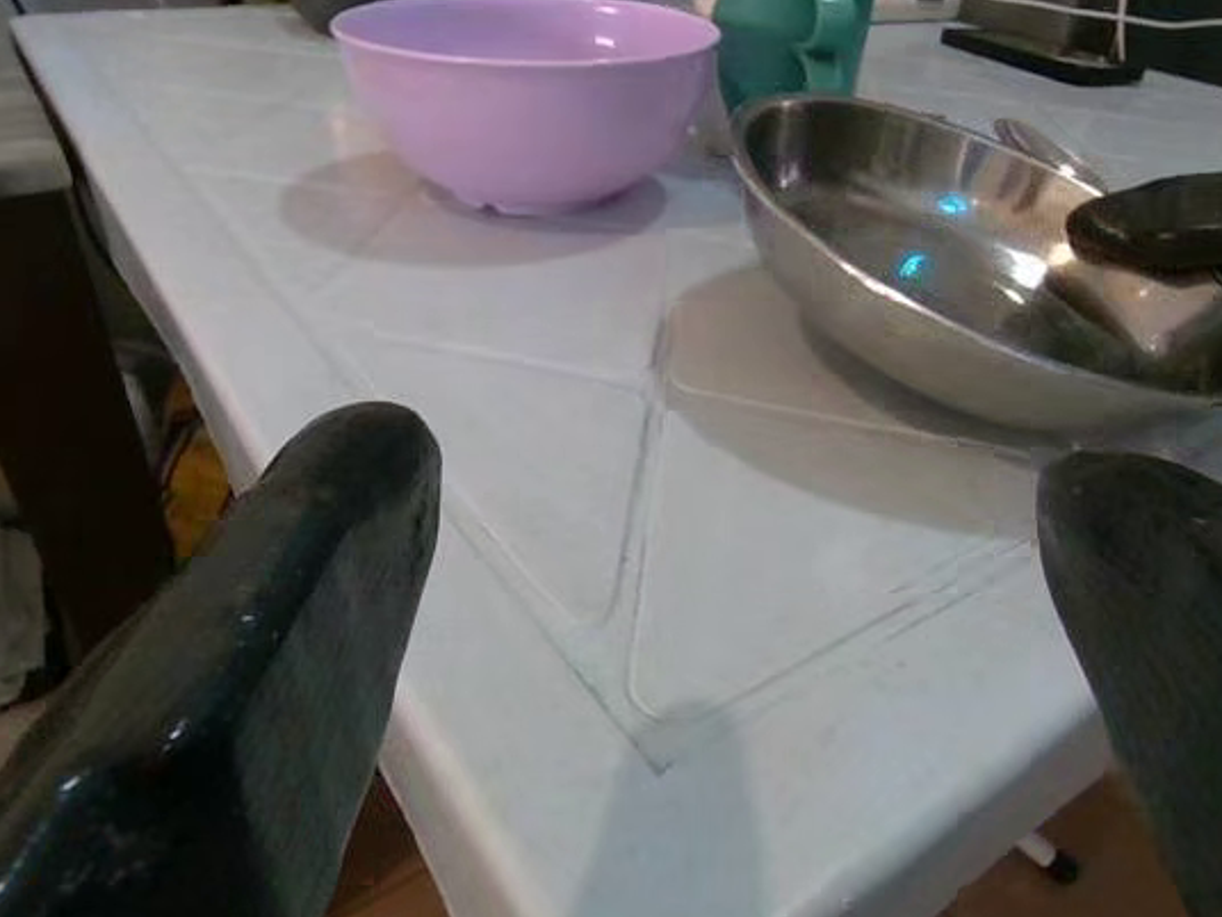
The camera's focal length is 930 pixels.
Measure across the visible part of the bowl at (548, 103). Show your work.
Real size ~ 12.2 cm
Edge pixels: (361, 103), (698, 103)
Size in pixels = 698 - 361 = 337 px
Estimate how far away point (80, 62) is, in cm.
52.6
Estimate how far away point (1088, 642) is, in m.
0.09
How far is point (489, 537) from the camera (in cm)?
20.0
